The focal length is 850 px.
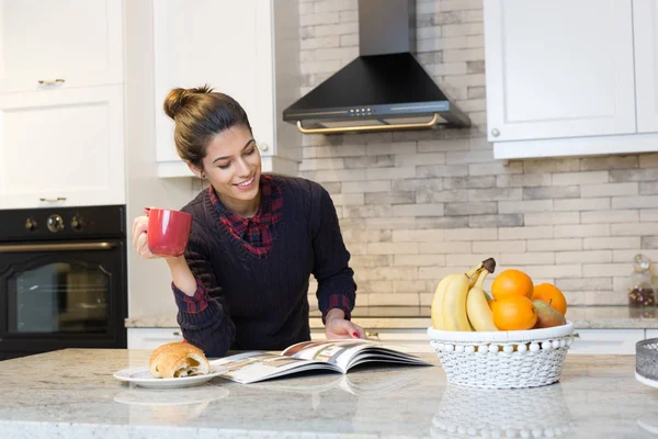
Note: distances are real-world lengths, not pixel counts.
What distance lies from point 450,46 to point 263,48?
2.72 feet

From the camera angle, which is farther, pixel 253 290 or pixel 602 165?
pixel 602 165

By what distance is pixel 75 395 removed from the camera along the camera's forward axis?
1.47 metres

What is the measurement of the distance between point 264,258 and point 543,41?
5.59ft

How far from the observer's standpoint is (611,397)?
1.31 meters

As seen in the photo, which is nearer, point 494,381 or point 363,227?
point 494,381

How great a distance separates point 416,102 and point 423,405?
214cm

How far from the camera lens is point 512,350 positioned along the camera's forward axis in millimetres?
1368

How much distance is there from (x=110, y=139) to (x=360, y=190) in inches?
44.2

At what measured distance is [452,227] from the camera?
12.3 ft

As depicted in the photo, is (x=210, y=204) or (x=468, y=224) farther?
(x=468, y=224)

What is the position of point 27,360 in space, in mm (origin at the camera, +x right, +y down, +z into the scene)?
(-703, 329, 1985)

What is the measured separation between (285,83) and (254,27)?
11.1 inches

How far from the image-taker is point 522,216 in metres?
3.67

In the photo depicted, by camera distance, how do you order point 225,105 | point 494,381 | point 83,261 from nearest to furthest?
point 494,381 < point 225,105 < point 83,261

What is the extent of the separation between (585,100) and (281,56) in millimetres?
1294

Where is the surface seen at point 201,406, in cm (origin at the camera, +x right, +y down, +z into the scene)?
(-20, 29, 134)

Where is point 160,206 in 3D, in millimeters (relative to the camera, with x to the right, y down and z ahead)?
(-735, -55, 3715)

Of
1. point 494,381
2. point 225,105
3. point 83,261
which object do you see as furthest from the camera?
point 83,261

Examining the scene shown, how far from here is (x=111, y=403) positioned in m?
1.39

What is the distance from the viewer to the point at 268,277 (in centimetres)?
222

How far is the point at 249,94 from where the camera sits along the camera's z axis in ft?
11.9

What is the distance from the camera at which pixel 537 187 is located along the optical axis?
3.65 m
